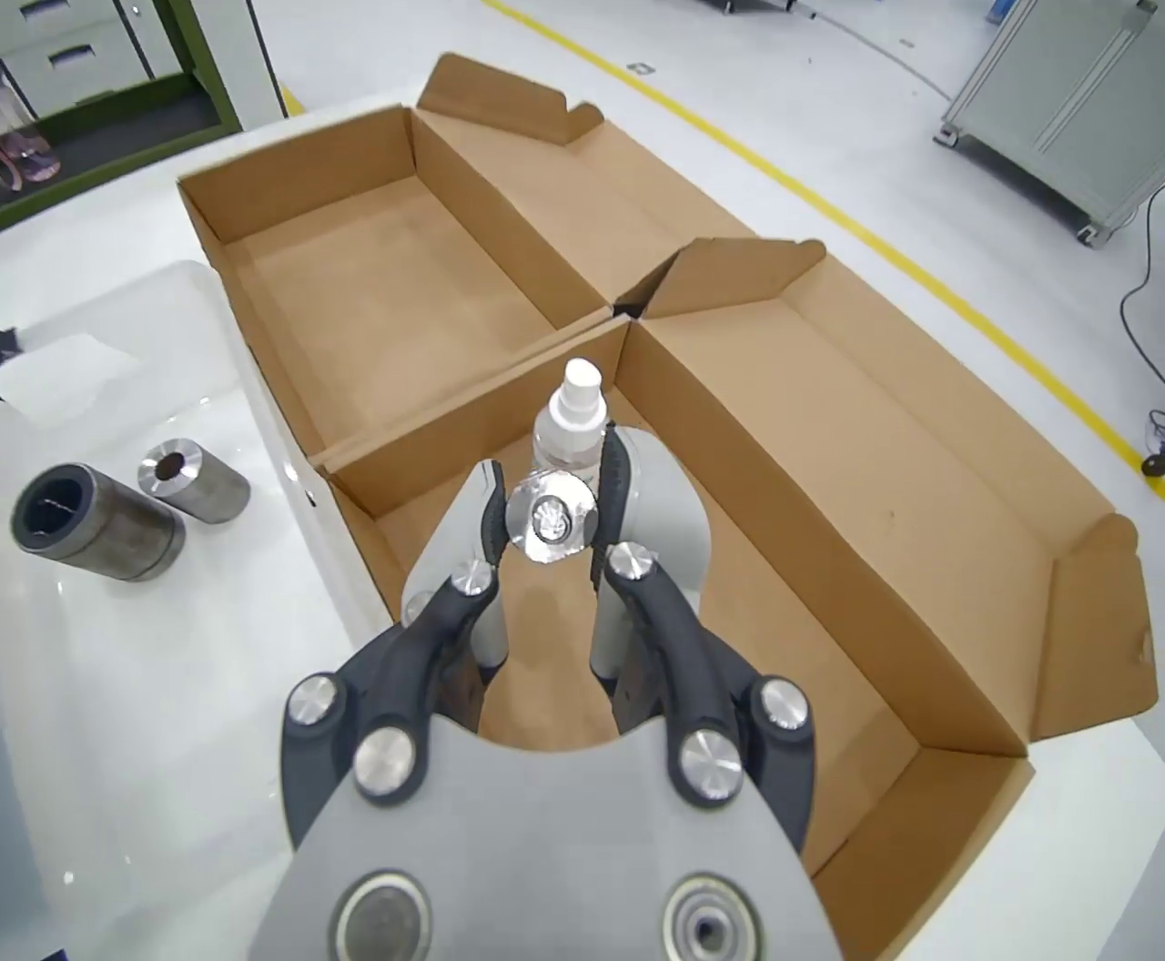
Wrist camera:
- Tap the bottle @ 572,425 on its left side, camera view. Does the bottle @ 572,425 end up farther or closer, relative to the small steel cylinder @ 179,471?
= farther
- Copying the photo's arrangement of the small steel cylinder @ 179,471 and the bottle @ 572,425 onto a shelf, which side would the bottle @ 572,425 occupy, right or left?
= right
